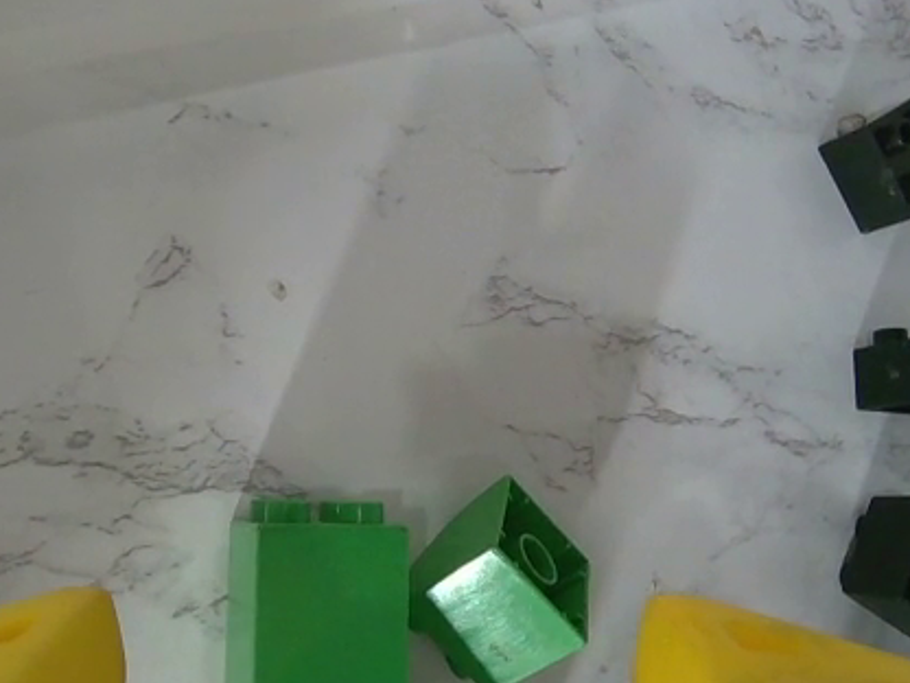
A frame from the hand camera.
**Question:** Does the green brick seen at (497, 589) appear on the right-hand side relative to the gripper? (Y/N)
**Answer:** Y

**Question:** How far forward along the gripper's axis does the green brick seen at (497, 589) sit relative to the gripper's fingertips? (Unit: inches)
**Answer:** 2.8

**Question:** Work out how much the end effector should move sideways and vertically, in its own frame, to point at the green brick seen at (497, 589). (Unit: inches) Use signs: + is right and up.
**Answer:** 1.0, -2.4

